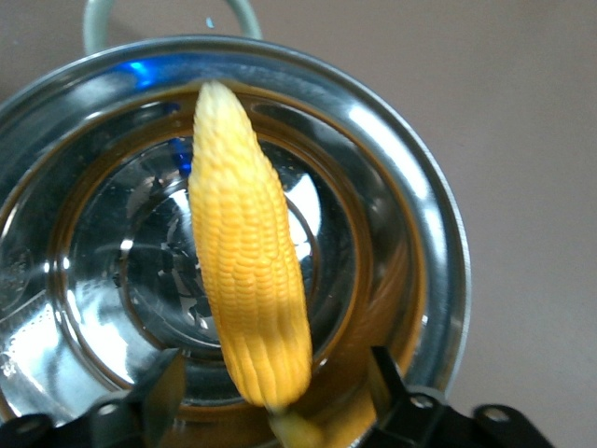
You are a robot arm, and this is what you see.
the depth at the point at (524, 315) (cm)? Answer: Depth: 35 cm.
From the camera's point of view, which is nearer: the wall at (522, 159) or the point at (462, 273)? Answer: Looks like the point at (462, 273).
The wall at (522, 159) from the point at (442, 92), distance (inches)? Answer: That's roughly 4 in.
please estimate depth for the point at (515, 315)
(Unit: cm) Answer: 35 cm or so.
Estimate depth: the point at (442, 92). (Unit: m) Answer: I'd say 0.31 m.
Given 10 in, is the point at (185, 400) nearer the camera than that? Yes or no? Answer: Yes.
